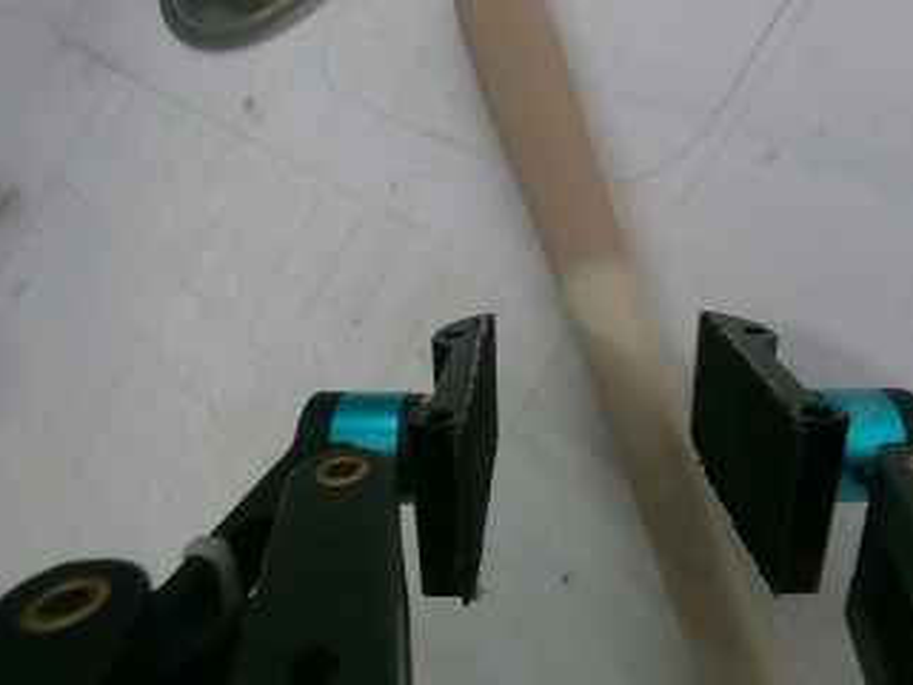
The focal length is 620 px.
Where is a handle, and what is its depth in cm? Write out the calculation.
Position in the image: (600, 301)
Edges: (583, 354), (655, 329)
Apparent span = √((655 - 583)² + (354 - 329)²) = 76 px
Physical span ≈ 1.7 cm
Depth = focal length · physical span / apparent span = 620 · 1.7 / 76 = 13.9 cm
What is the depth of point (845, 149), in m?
0.12
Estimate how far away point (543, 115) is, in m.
0.15
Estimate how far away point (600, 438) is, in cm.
13.1
